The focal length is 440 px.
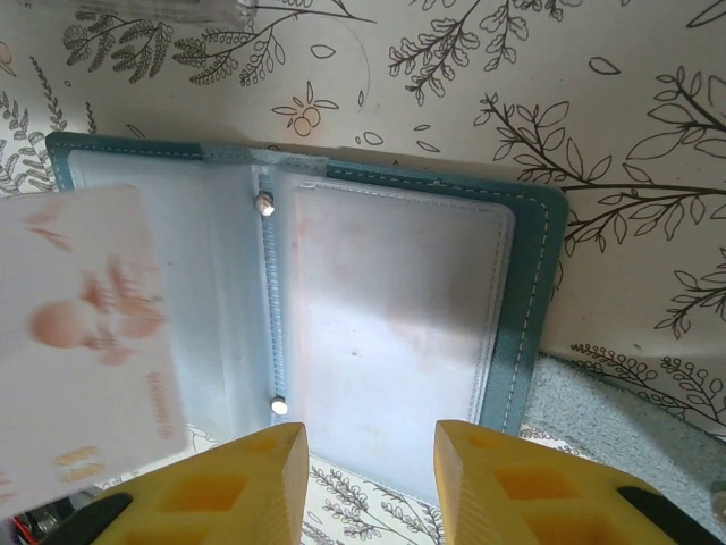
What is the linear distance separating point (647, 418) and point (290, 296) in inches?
3.72

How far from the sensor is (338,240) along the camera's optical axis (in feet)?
0.368

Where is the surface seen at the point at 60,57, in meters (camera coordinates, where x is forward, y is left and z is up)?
(0.146, 0.102, 0.071)

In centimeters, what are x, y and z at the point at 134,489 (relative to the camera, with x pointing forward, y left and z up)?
(6.5, 3.4, -3.2)

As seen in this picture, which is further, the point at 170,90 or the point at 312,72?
the point at 170,90

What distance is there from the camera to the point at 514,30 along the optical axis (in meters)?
0.086

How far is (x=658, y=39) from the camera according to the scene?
7.7 cm

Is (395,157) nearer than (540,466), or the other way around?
(540,466)

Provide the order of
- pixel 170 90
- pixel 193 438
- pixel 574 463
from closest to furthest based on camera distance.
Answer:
pixel 574 463 < pixel 170 90 < pixel 193 438

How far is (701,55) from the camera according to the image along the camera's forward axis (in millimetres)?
75

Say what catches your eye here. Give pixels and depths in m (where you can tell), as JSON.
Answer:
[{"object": "pale pink card", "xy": [85, 341]}, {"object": "open card holder", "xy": [397, 329], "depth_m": 0.115}]

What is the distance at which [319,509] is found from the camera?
176 mm

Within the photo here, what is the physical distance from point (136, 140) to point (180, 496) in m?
0.117

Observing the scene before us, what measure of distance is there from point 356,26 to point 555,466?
0.317ft

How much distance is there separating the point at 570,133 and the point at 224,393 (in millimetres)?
125

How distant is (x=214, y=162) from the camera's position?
12.3 centimetres

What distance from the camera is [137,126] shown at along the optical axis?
0.142 m

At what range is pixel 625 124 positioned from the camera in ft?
0.275
